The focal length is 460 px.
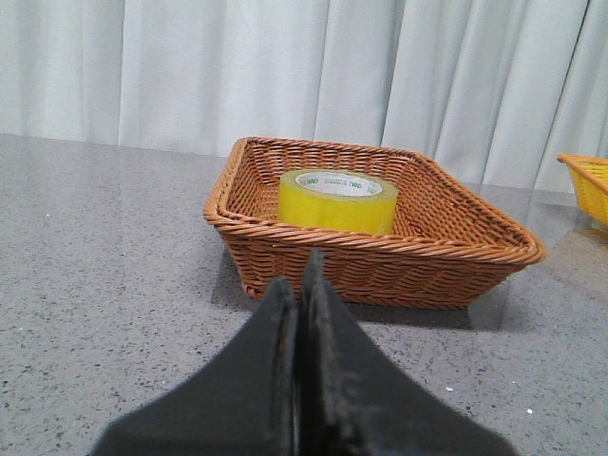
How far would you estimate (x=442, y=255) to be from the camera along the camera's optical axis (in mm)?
300

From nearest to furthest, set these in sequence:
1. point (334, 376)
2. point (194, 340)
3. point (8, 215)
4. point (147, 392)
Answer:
point (334, 376) < point (147, 392) < point (194, 340) < point (8, 215)

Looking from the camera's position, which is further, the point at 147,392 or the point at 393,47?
the point at 393,47

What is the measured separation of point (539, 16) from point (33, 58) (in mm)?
788

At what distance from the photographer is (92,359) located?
0.260 metres

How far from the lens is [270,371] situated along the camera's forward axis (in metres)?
0.070

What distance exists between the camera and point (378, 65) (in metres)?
0.750

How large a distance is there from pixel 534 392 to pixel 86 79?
2.388ft

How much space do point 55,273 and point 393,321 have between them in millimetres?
251

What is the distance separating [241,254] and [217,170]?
39.6 centimetres

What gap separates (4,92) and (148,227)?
1.570 feet

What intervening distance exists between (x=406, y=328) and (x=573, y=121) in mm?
649

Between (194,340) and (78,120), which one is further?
(78,120)

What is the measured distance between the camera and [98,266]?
366 mm

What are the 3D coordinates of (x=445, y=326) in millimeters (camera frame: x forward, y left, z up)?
(337, -101, -86)

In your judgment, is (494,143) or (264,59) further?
(494,143)

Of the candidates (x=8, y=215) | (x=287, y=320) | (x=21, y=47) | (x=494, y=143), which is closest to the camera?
(x=287, y=320)

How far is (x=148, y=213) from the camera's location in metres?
0.492

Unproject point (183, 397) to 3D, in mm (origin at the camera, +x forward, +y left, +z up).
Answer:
(63, 16, -26)

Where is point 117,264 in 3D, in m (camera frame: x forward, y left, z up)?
(0.371, 0.148, -0.046)

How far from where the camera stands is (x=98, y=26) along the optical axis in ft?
2.315

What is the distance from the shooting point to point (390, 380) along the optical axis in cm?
7.0

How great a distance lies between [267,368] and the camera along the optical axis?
72 mm
